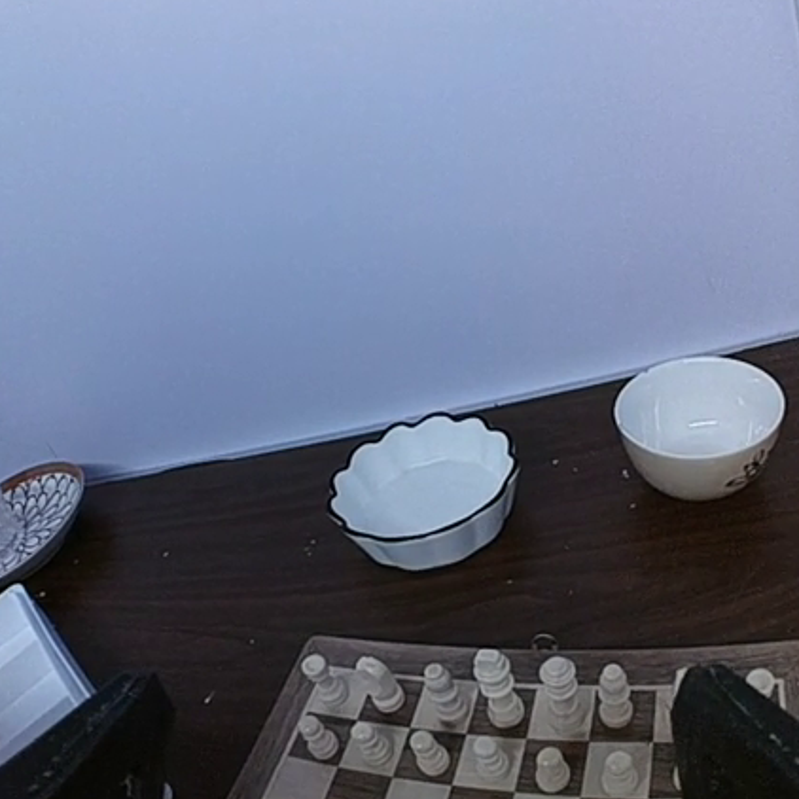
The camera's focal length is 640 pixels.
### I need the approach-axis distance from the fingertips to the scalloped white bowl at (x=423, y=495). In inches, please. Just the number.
13.8

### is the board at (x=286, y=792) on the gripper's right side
no

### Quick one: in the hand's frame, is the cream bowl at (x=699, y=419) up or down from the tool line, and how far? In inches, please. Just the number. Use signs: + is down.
4.7

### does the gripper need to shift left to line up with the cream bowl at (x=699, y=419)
no

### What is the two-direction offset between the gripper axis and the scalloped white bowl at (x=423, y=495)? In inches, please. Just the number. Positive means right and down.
(0.2, 7.8)

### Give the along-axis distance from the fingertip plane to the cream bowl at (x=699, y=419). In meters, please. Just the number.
0.321

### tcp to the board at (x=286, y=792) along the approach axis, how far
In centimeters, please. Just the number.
10.3

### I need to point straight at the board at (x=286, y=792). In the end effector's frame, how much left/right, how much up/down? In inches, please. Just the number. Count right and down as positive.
(-2.6, 8.6)

